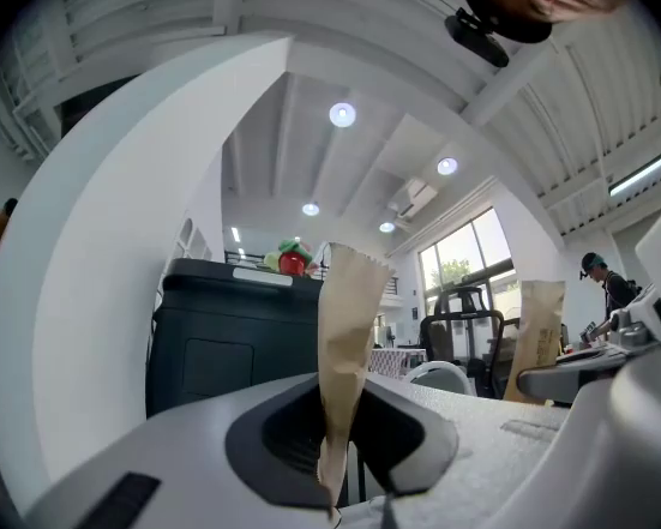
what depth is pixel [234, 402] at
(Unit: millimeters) I'd say 59 millimeters.
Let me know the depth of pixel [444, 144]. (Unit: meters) Depth: 3.822 meters.
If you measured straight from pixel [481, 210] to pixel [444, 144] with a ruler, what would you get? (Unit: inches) They're about 82.1 inches apart.
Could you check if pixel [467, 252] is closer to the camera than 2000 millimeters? no
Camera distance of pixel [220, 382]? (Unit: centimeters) Depth: 30.7 centimeters.
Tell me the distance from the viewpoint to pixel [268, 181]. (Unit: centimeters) Roughly 559.9 centimeters.
